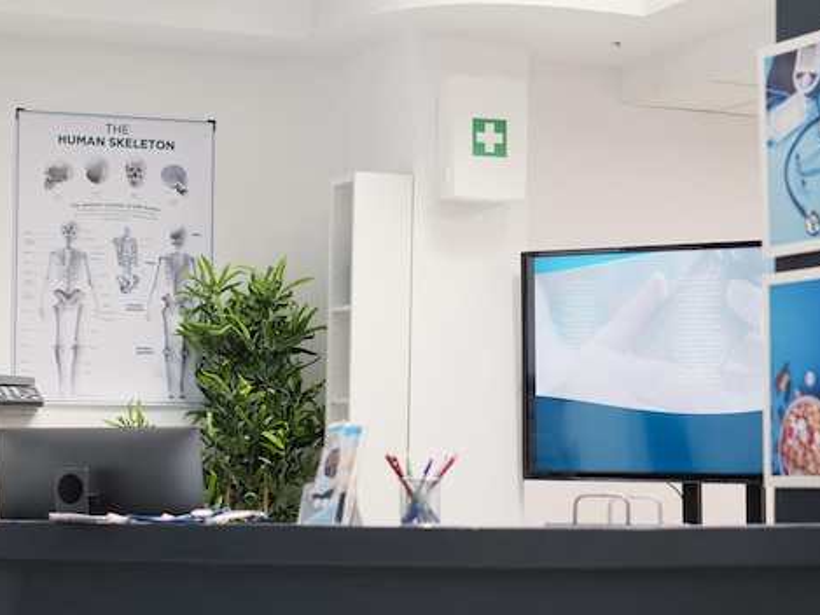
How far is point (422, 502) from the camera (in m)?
4.45
